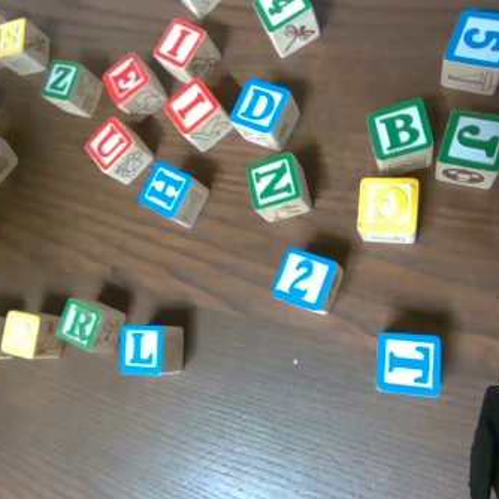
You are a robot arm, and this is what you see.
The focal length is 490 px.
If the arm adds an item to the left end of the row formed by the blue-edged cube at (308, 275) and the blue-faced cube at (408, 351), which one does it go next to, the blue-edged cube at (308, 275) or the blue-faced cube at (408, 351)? the blue-edged cube
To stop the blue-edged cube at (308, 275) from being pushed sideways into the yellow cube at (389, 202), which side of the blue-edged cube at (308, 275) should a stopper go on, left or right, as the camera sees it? right
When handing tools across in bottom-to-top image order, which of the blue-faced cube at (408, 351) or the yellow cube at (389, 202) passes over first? the blue-faced cube
